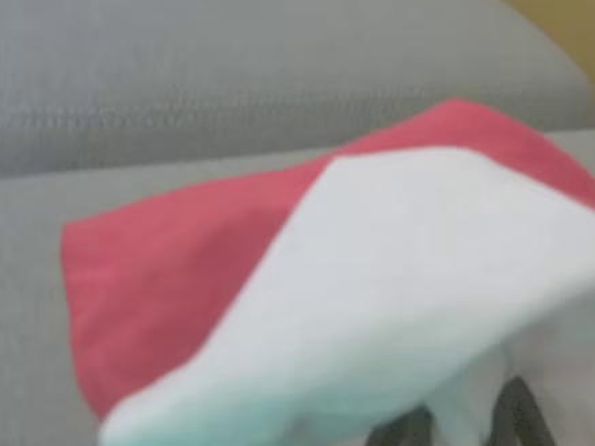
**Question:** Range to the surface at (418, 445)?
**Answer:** It's 8.0 cm away.

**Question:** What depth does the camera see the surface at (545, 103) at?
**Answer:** Close to 58.7 cm.

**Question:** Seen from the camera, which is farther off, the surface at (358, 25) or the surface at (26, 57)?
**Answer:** It's the surface at (358, 25).

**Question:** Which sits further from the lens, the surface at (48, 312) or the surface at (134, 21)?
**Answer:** The surface at (134, 21) sits farther back.

